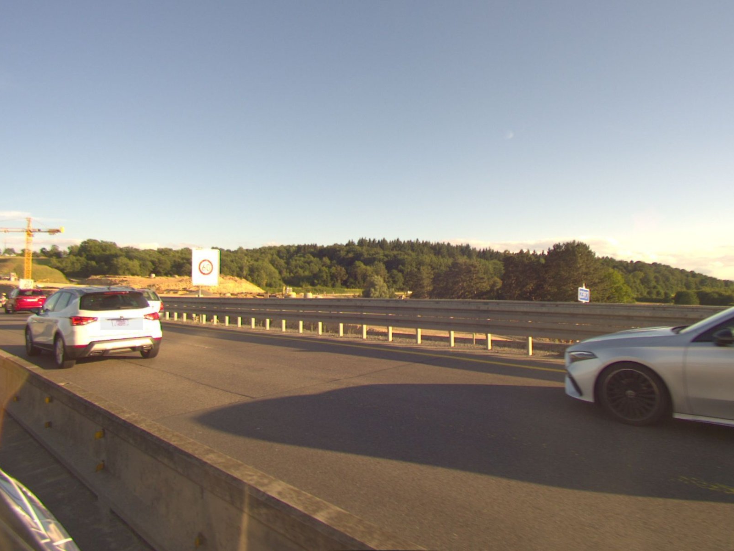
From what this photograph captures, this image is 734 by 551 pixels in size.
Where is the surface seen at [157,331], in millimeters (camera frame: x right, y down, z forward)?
(-3603, 945, 8074)

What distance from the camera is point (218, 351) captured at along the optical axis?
11538 mm

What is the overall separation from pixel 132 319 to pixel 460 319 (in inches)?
264

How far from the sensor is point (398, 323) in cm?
1193

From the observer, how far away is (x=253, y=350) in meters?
11.7

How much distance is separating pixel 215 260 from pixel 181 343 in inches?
558

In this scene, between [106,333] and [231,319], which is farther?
[231,319]

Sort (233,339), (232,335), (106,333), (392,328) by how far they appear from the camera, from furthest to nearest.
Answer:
(232,335)
(233,339)
(392,328)
(106,333)

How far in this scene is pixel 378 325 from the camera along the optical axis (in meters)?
12.4

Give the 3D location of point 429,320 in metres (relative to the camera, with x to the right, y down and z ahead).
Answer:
(1.54, 1.08, 11.19)

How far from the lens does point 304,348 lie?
463 inches

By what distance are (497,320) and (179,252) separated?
624 inches

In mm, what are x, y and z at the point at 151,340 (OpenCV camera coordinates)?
(-3565, 1052, 7779)

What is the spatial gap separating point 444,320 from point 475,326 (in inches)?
35.4

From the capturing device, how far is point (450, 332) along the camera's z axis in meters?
10.8

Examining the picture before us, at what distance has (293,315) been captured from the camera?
15.1 m

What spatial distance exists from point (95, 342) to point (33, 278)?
58.9 metres

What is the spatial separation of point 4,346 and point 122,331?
28.9 ft

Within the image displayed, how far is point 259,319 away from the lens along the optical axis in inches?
659

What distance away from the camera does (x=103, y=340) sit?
737 centimetres

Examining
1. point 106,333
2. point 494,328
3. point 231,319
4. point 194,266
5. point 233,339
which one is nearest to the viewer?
point 106,333

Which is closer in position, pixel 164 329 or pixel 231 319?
pixel 164 329
